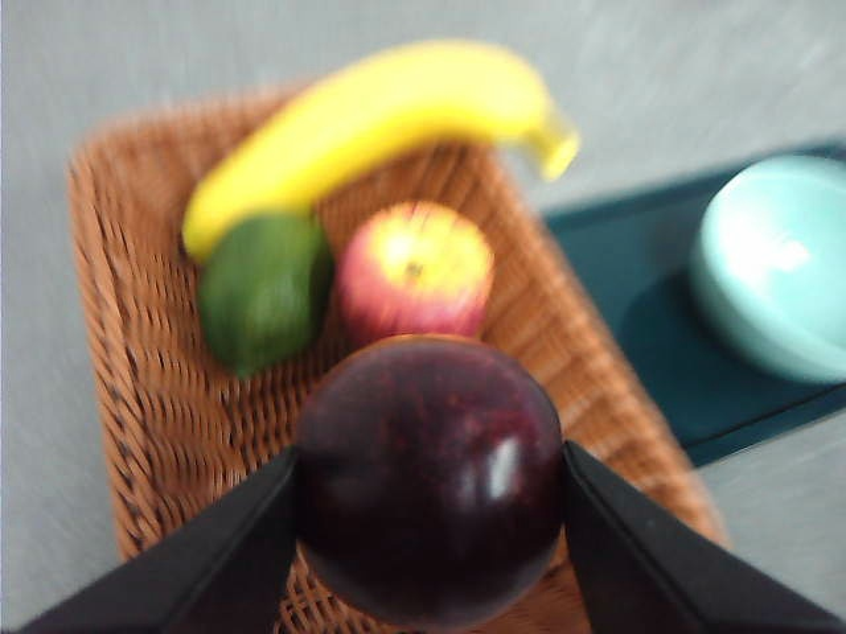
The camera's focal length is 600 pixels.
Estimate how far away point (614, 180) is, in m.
0.39
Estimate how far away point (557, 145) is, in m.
0.26
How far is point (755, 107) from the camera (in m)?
0.43
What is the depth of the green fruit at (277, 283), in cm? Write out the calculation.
Real span: about 6.2 cm
Endpoints: (200, 319), (331, 259)
Span in the image = sqrt((331 - 200)^2 + (319 - 259)^2) = 144 px
Distance = focal length * real span / span in the image = 600 * 6.2 / 144 = 25.8 cm
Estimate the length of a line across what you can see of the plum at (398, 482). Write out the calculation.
Real span: about 4.9 cm
Endpoints: (298, 482), (562, 482)
Span in the image = 562 - 298 = 264 px
